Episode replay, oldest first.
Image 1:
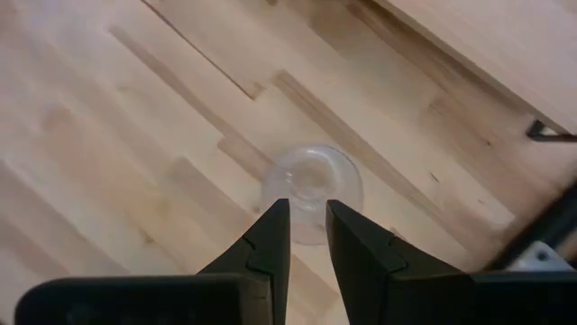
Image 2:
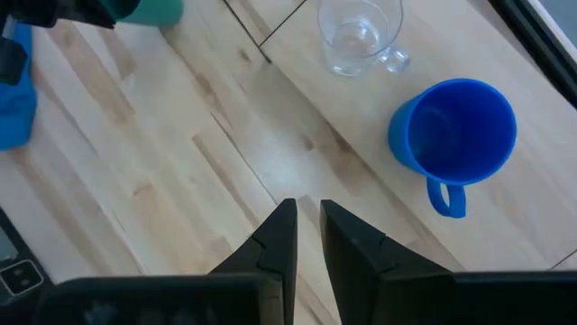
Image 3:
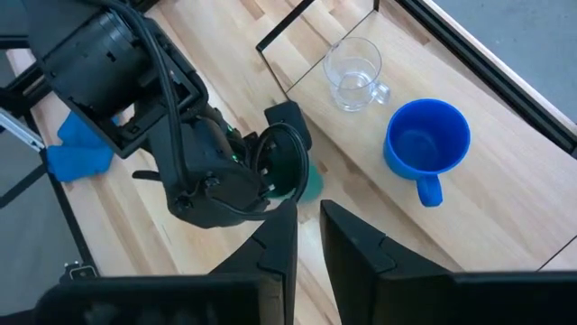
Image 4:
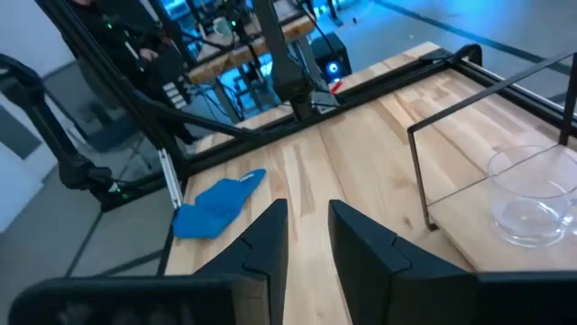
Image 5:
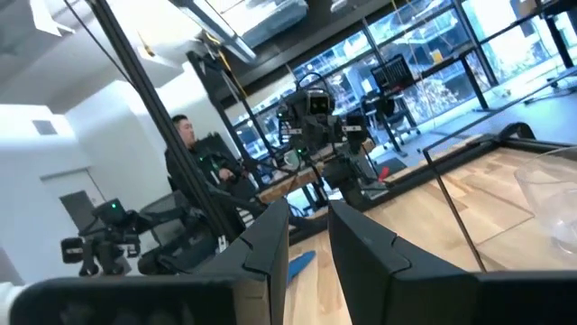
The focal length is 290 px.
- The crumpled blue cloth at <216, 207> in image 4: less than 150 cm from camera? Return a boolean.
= true
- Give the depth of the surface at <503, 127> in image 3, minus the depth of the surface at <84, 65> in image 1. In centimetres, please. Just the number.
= 10.3
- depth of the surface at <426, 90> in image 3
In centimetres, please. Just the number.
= 42.4
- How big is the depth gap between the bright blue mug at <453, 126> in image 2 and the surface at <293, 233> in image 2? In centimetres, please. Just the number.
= 23.4
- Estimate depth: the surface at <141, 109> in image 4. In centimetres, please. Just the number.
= 68.5
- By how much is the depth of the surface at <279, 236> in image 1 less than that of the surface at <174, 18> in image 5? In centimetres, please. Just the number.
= 325.0
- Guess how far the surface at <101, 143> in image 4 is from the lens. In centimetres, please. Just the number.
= 276.1
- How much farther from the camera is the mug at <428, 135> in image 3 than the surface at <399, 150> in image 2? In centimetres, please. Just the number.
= 12.5
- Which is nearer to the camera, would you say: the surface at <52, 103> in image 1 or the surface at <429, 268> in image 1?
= surface at <429, 268> in image 1
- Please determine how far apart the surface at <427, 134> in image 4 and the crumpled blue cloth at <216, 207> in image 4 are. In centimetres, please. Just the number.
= 45.5
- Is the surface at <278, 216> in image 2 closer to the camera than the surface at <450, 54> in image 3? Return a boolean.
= true
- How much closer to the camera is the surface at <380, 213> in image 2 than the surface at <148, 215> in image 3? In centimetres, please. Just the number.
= 15.4
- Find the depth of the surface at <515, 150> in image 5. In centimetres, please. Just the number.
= 64.0
